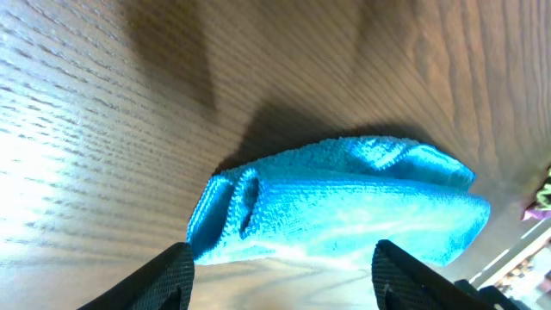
1. how far ahead of the gripper tips is the blue cloth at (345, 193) along its axis
A rough figure will do.
5cm
2. is the blue cloth on the gripper's right side
Yes or no?
yes
